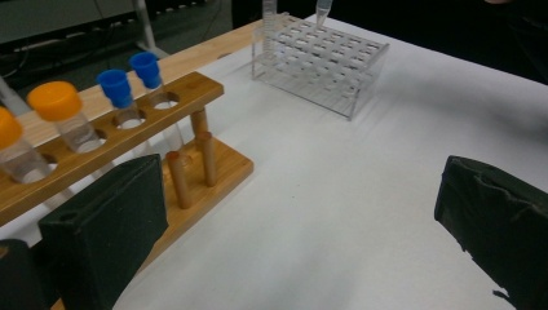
Is the spot at <380, 156> further back in the scene than the spot at <119, 283>? Write 1 for yes and 0 for no.
Answer: 1
Is the spot at <464, 114> less than 50 centimetres out from the lens? Write 1 for yes and 0 for no.
Answer: 1
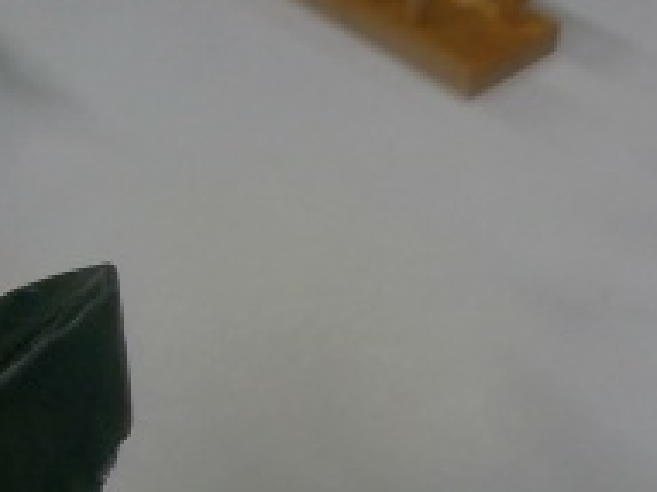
Is the spot at <190, 104> further back in the scene than the spot at <211, 325>? Write 1 for yes and 0 for no.
Answer: 1
Is the spot at <607, 263> less than 10 centimetres out from the lens? Write 1 for yes and 0 for no.
Answer: 0
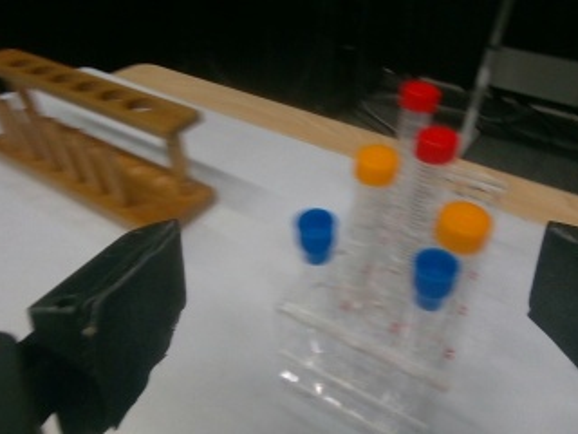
Is the spot at <504, 324> further back in the scene than the spot at <331, 18>? Write 1 for yes and 0 for no.
Answer: 0
Is the spot at <197, 55> less than 390 centimetres out from the lens? Write 1 for yes and 0 for no.
Answer: 1
